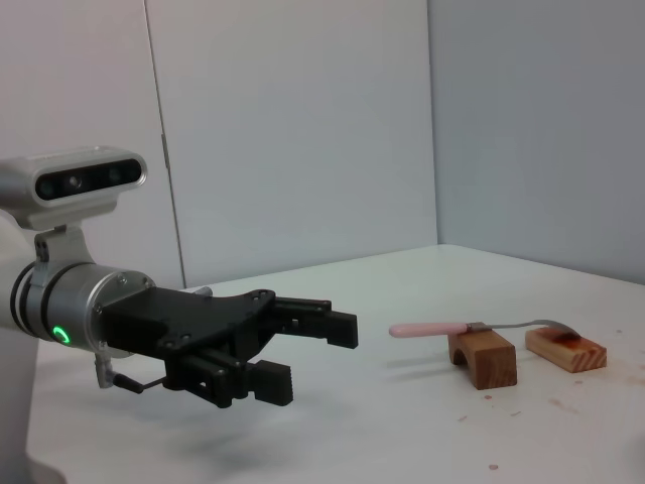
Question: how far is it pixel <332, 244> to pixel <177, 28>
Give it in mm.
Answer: roughly 372 mm

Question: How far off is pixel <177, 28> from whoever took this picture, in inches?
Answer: Depth: 31.9 in.

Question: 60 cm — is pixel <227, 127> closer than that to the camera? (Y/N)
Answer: N

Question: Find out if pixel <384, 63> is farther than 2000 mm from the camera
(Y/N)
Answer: N

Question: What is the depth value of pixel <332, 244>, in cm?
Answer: 93.7 cm.

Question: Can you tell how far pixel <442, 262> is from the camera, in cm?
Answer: The camera is 87.4 cm from pixel <442, 262>.

